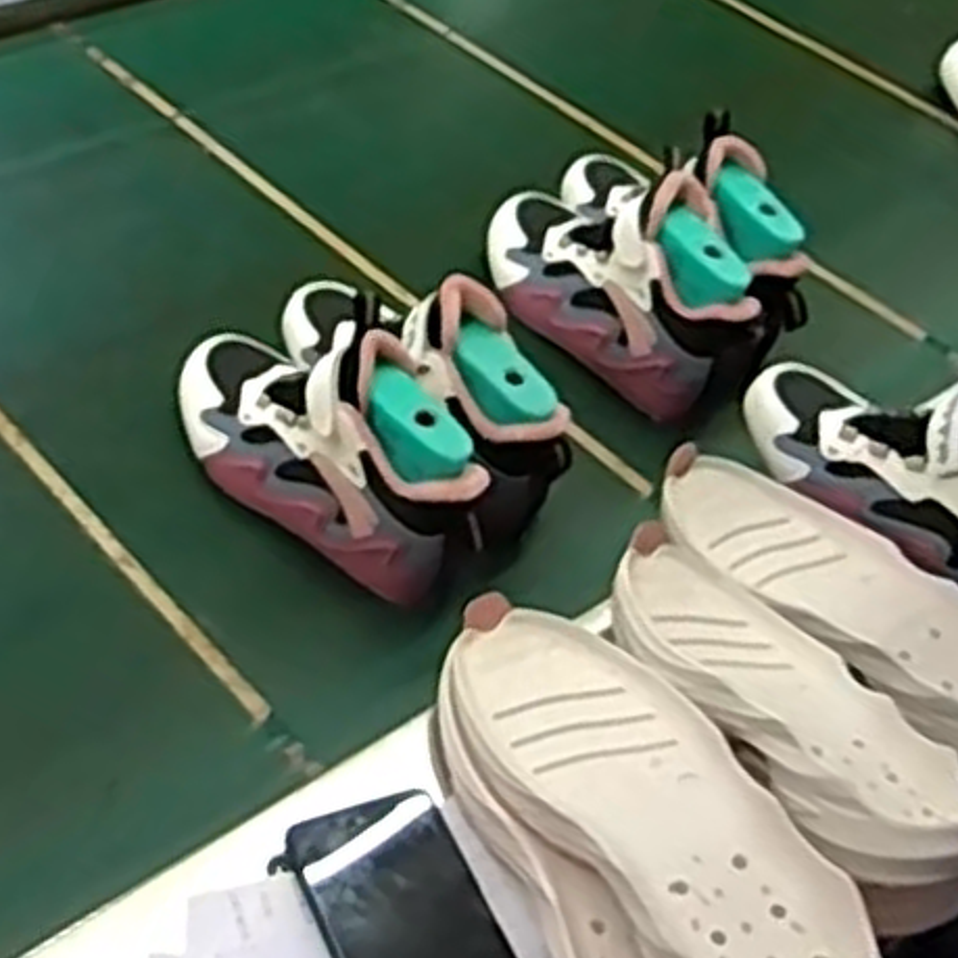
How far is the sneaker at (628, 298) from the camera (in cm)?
92.6
